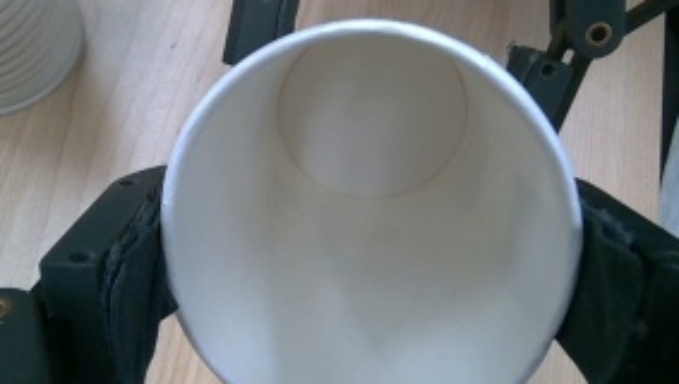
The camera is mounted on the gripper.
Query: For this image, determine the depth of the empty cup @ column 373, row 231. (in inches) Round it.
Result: 5 inches
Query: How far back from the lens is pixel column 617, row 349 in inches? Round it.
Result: 3 inches
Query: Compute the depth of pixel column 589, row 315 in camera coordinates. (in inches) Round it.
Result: 3 inches
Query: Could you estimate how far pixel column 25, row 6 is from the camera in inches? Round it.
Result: 6 inches
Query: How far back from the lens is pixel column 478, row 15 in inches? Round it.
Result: 10 inches
